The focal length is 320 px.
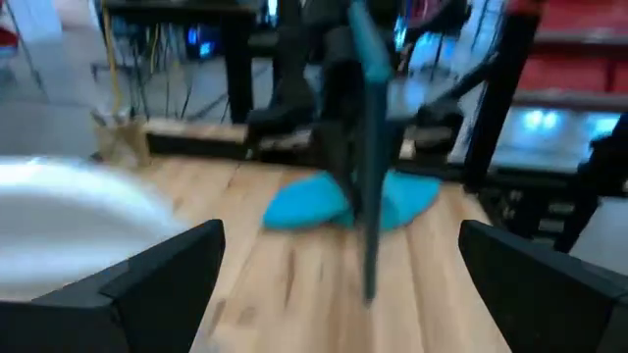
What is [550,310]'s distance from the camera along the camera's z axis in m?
0.071

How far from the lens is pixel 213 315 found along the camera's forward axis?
0.369m

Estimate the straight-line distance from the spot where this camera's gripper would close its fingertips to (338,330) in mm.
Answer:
292

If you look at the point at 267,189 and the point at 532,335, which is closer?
the point at 532,335

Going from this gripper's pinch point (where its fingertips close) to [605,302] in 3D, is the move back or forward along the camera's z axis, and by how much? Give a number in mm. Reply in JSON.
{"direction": "back", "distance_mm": 50}

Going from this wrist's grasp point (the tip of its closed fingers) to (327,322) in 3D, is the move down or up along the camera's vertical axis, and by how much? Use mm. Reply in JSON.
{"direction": "down", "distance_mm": 146}

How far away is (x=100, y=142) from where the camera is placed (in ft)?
1.919

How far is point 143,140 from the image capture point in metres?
0.625

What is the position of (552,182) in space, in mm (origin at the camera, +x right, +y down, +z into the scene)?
(451, 5, 600)

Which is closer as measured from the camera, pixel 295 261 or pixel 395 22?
pixel 395 22

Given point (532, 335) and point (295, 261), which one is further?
point (295, 261)

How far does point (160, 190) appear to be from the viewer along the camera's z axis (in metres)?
0.581

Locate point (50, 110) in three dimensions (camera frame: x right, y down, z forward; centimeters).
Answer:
(-253.9, -66.7, 299.7)

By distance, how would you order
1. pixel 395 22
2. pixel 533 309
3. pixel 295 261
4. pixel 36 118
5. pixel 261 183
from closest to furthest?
pixel 533 309 < pixel 395 22 < pixel 295 261 < pixel 261 183 < pixel 36 118

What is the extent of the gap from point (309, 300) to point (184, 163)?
0.427 metres

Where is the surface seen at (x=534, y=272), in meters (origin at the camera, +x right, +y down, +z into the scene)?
(0.052, 0.022, 0.075)

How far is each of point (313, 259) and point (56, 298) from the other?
0.407m

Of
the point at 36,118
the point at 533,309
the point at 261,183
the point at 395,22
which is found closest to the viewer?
the point at 533,309

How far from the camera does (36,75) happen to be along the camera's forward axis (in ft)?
12.152

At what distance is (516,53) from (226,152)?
56.2cm

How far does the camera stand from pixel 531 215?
0.616m

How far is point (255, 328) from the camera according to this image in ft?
1.170

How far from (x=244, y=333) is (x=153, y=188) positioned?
358mm

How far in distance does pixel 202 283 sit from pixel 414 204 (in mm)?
501

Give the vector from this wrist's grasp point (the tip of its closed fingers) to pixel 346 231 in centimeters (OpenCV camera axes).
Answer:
(3.7, 6.3, 39.4)

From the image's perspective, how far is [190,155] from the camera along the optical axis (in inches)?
26.99

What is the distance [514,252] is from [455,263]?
413mm
